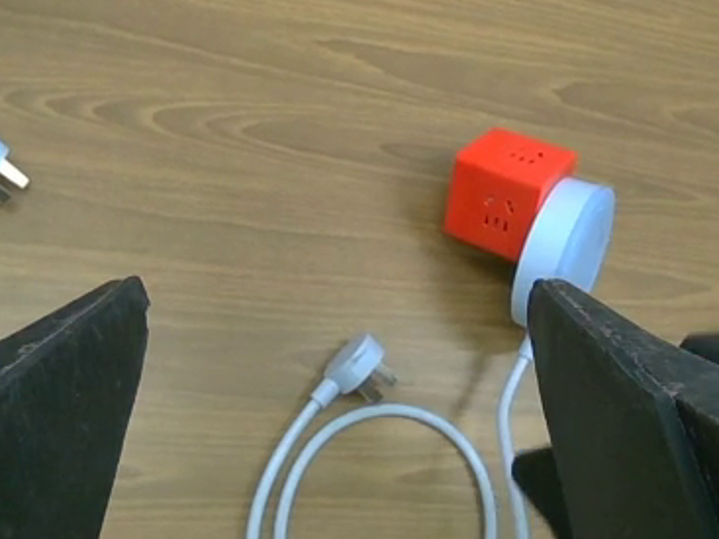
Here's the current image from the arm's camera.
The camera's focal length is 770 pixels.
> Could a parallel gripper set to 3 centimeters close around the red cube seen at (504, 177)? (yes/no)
no
